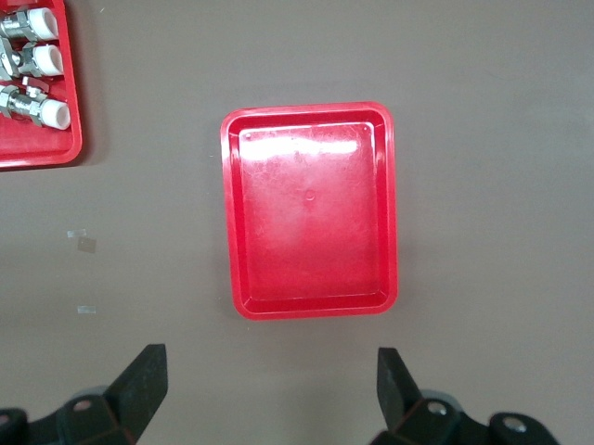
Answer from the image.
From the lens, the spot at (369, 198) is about 58 centimetres away.
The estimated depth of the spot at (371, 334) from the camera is 61 centimetres.
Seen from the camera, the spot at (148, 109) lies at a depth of 57 centimetres.
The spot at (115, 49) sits 56 centimetres from the camera.
